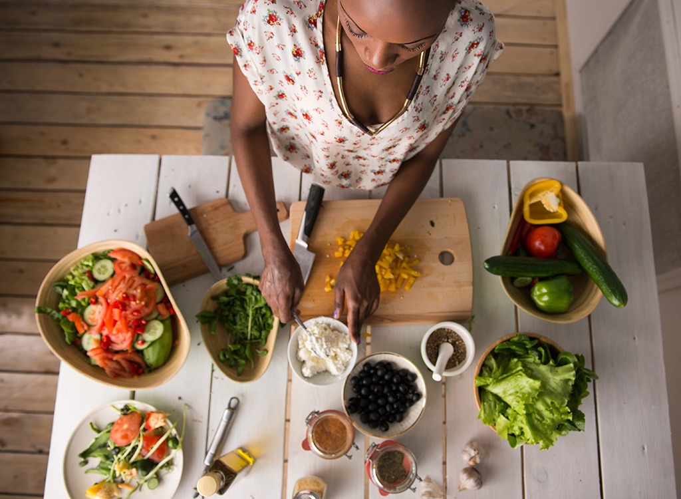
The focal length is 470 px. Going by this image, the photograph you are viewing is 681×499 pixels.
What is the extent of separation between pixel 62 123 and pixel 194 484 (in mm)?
2041

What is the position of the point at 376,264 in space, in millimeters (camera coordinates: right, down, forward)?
(104, 43, 1344)

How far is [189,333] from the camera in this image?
1.27m

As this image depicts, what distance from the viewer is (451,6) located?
2.50 ft

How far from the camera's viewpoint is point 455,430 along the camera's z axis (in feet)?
4.46

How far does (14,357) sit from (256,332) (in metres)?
1.58

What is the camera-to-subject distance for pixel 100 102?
2477 millimetres

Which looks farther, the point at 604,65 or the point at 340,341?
the point at 604,65

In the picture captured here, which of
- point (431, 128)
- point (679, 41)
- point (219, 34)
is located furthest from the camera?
point (219, 34)

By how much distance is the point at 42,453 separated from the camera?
2.12m

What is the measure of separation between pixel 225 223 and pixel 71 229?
4.42 feet

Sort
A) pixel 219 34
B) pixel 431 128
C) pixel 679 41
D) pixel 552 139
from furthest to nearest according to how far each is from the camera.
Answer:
1. pixel 219 34
2. pixel 552 139
3. pixel 679 41
4. pixel 431 128

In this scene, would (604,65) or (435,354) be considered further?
(604,65)

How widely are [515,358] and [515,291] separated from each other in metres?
0.20

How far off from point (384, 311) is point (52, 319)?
918 millimetres

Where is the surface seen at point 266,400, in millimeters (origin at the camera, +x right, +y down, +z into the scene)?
(-217, 444, 1373)

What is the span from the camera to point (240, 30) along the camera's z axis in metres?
1.04

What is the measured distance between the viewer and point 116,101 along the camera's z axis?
248 cm

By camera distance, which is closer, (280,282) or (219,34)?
(280,282)

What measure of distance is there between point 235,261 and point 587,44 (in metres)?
2.08

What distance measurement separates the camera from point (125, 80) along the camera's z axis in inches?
98.4

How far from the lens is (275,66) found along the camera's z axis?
1052 mm

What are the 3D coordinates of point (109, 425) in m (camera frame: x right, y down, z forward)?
(-0.64, 0.49, 1.30)
